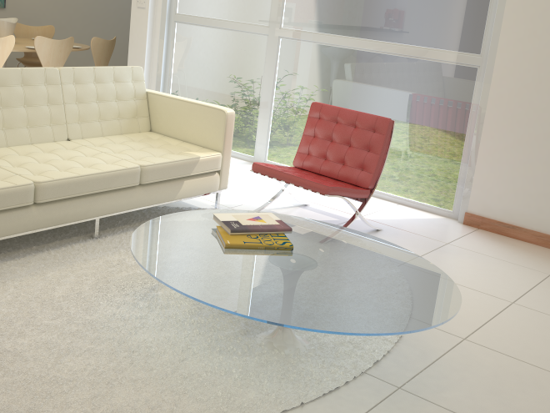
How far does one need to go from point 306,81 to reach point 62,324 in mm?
3762

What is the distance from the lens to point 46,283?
373 cm

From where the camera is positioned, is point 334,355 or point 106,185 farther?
point 106,185

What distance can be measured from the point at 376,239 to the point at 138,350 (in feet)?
4.36

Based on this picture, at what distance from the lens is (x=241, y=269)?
3.15m

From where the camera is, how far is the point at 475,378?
11.0 feet

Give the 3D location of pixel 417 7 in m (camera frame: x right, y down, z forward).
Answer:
(1.11, -1.55, 5.76)

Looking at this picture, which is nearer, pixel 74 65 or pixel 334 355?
pixel 334 355

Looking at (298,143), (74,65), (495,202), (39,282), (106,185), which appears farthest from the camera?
(74,65)

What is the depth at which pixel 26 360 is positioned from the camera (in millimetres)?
2979

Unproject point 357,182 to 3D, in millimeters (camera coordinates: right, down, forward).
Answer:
(565, -169, 5130)

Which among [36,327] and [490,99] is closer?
[36,327]

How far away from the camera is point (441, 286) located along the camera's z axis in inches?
128

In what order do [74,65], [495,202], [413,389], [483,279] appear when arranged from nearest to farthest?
[413,389] < [483,279] < [495,202] < [74,65]

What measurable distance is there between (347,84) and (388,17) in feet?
2.17

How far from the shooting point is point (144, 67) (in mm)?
7402

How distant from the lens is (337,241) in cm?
367

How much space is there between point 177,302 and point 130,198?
1072 millimetres

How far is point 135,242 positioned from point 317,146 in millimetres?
2352

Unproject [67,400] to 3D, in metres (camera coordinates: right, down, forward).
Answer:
(-0.77, 0.72, 2.74)

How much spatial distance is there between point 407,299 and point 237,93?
13.9 ft

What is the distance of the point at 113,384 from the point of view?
290 cm

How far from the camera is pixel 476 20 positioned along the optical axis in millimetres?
5507
